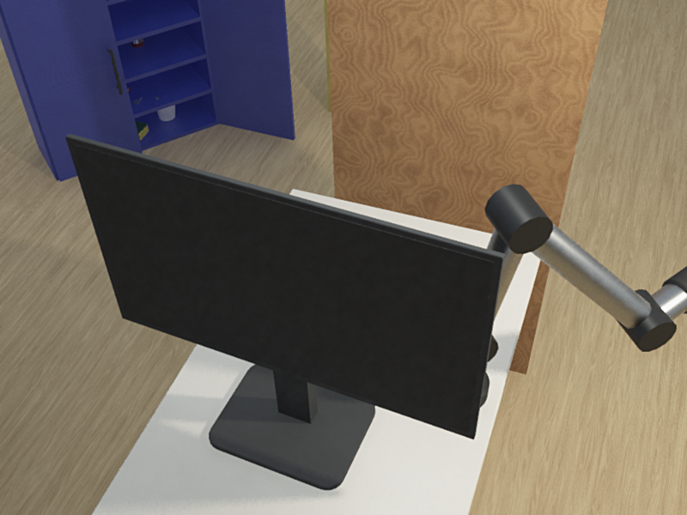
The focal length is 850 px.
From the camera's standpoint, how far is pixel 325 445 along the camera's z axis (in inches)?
49.74

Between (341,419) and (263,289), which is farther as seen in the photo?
(341,419)

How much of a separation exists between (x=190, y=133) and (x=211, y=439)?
1.882 m

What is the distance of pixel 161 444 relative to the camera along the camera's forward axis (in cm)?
128.3

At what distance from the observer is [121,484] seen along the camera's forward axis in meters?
1.236

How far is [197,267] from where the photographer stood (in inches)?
44.01

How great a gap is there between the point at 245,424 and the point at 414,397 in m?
0.308

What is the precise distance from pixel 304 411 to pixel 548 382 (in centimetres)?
110.7

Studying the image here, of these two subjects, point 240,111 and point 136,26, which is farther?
point 240,111

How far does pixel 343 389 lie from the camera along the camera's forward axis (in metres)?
1.171

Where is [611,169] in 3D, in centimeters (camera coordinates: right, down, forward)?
(88.5, -29.0, 280.5)

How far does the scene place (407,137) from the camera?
1.826m

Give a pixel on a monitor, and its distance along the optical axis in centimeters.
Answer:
[295,305], 108.6 centimeters

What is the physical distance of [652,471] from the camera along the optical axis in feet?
6.621

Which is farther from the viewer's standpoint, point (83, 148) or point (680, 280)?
point (680, 280)

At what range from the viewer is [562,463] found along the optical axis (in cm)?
203.9

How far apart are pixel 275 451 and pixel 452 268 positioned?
19.14 inches

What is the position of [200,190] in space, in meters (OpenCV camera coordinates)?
(-0.170, -0.079, 1.009)
